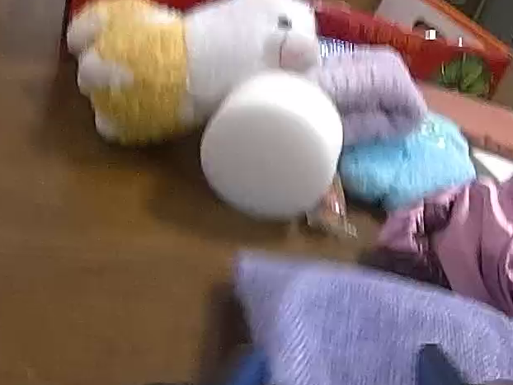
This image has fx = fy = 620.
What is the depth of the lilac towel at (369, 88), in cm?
34.2
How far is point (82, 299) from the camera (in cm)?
19.8
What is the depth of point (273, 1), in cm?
28.9
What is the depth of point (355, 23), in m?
0.399
